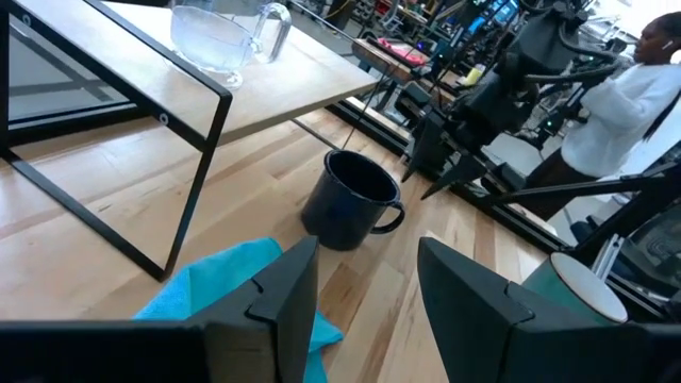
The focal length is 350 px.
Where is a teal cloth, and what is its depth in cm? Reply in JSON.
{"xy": [211, 277], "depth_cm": 29.4}
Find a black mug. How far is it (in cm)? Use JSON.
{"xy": [342, 206], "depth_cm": 39.1}
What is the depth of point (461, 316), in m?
0.077
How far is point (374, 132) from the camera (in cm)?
77.3
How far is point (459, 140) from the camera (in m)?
0.429
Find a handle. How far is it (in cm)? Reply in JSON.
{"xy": [386, 229], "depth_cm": 47.1}
